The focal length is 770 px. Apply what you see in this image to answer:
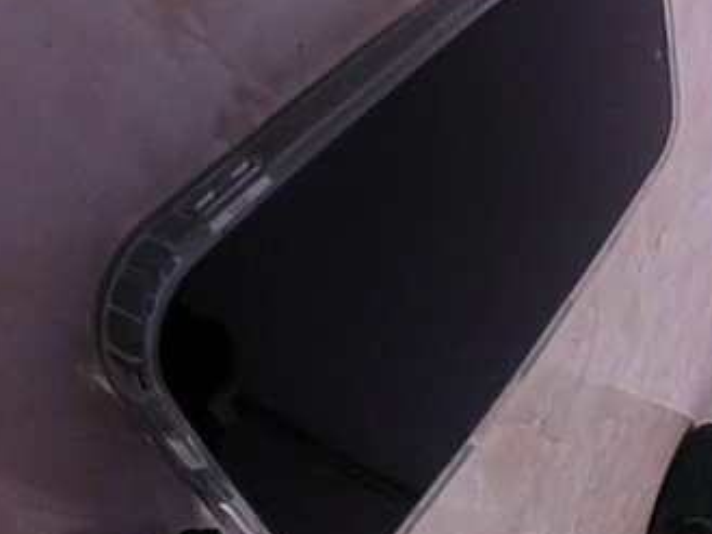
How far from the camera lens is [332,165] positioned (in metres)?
0.096

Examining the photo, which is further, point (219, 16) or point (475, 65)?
point (475, 65)

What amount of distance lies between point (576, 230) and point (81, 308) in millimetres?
106

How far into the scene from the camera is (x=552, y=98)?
135 mm

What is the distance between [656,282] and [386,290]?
0.168m

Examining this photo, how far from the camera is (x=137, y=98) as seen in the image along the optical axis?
0.274 feet

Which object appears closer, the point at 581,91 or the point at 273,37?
the point at 273,37

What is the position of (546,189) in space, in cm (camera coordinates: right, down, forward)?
(3.6, -1.5, 14.1)

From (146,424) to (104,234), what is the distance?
0.023m

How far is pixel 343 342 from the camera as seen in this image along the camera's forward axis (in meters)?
0.106

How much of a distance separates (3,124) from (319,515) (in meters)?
0.072

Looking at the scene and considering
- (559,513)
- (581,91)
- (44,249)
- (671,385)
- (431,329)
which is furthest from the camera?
(671,385)

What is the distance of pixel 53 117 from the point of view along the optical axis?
0.249 feet

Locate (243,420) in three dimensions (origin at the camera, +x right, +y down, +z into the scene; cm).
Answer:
(-1.4, 1.9, 9.5)

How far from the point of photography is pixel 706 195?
0.897 feet

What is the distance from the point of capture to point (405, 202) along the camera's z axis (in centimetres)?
10.9

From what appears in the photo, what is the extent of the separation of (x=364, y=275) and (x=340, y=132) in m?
0.021

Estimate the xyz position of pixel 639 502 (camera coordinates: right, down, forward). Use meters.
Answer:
(0.120, 0.105, 0.307)

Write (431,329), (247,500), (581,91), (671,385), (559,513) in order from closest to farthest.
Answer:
1. (247,500)
2. (431,329)
3. (581,91)
4. (559,513)
5. (671,385)

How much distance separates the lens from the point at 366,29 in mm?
109

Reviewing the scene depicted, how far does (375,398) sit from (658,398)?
20.9 cm

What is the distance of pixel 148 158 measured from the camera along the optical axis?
87 mm
